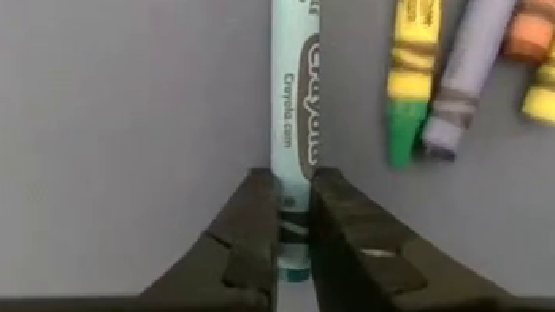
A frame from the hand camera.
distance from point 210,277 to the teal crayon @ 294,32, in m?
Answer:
Around 0.052 meters, point to point.
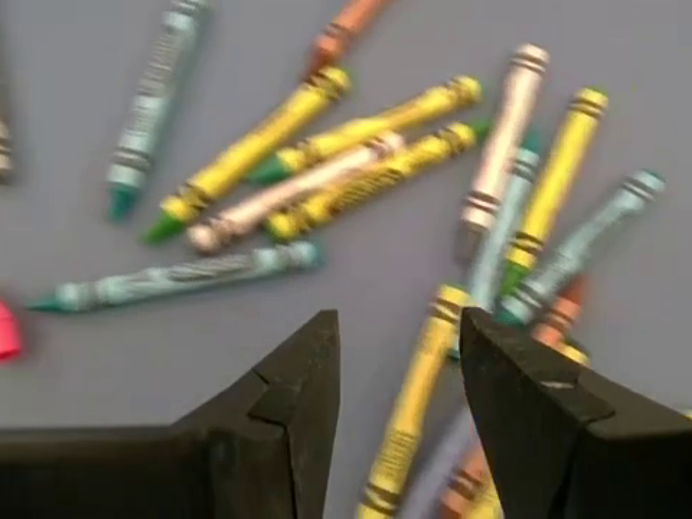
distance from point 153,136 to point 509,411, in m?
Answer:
Around 0.142 meters, point to point.
